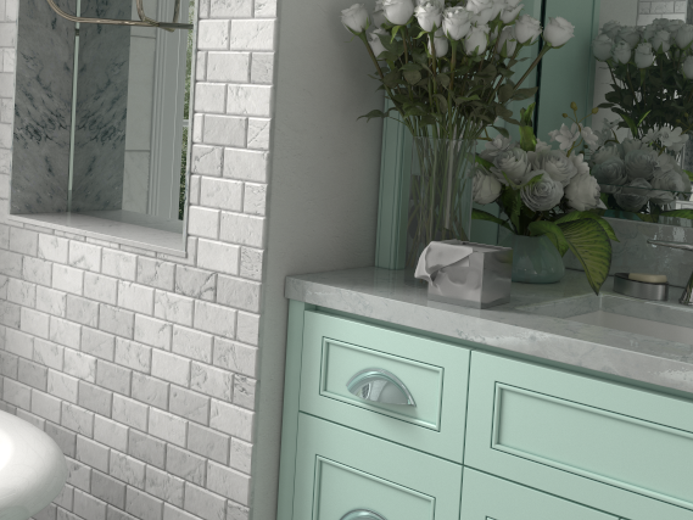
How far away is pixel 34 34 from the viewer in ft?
9.02

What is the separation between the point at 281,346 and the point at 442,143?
0.54 meters

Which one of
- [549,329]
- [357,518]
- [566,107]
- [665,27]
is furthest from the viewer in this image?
[566,107]

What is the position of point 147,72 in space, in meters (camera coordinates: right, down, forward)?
(-0.50, -0.47, 2.67)

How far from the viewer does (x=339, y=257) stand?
238 centimetres

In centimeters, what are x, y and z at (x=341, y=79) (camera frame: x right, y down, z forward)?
(-1, -39, 230)

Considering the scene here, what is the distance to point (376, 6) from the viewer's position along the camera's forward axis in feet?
7.34

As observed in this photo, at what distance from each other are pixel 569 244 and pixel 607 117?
443mm

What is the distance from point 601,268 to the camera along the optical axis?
225cm

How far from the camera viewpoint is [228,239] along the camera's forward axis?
2.25 meters

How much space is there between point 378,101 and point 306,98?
0.24 metres

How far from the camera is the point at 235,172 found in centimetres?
223

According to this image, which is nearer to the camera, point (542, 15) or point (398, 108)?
point (398, 108)

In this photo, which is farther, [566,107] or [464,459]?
[566,107]

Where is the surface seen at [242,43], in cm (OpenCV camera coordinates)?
(-21, -45, 219)

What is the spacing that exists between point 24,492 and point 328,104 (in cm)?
98

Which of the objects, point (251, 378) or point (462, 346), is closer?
point (462, 346)

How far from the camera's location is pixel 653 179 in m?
2.49

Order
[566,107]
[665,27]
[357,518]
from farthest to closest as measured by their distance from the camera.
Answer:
1. [566,107]
2. [665,27]
3. [357,518]

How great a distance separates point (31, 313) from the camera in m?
2.74

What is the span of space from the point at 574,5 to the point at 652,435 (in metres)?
1.19

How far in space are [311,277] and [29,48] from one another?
1.07 m

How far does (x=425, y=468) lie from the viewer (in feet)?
6.77
